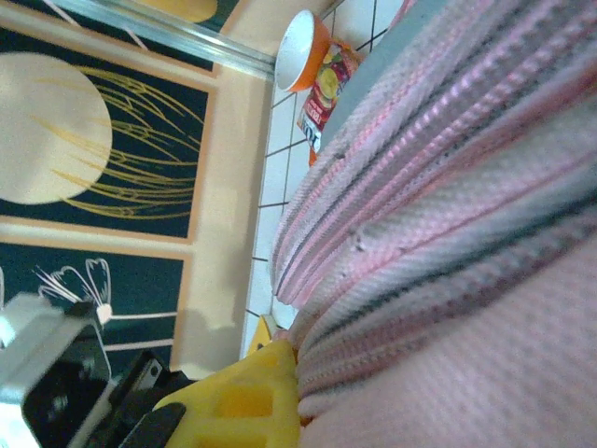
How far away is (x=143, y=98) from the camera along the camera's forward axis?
70.3 centimetres

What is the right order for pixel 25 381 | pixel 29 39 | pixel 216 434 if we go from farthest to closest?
pixel 29 39 → pixel 25 381 → pixel 216 434

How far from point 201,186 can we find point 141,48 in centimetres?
28.4

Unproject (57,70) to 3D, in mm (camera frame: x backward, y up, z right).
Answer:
(-632, 273, -418)

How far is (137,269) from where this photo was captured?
0.698 metres

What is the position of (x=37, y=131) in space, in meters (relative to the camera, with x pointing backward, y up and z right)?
(-0.620, 0.164, -0.443)

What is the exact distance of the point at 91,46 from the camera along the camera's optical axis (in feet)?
2.159

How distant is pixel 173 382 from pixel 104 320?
0.541 m

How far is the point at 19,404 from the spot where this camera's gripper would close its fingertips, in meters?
0.108

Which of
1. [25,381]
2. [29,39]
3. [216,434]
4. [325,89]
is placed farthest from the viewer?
[29,39]

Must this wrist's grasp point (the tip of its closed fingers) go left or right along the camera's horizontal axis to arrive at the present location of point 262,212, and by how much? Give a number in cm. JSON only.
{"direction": "left", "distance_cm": 7.0}

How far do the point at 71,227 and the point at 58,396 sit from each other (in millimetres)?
591

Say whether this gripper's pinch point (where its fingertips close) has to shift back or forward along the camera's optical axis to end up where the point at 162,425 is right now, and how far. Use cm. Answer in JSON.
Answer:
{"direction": "back", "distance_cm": 3.5}

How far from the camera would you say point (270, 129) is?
726 mm

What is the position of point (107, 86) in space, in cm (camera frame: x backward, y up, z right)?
(-67.2, 26.0, -35.0)

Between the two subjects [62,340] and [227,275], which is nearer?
[62,340]

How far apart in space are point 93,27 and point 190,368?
2.196ft

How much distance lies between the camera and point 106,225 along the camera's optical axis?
26.48 inches

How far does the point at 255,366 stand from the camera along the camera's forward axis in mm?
77

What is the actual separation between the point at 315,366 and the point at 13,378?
11.8cm

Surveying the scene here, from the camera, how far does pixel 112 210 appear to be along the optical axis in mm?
677

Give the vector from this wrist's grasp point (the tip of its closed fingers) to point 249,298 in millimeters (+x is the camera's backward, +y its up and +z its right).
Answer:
(-610, -99, -95)

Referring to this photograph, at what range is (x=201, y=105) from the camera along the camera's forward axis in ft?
2.488

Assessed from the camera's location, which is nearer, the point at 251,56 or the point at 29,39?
the point at 29,39

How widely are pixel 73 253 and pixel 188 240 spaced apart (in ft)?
0.666

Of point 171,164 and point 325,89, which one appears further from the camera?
point 171,164

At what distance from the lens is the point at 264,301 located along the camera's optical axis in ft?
2.113
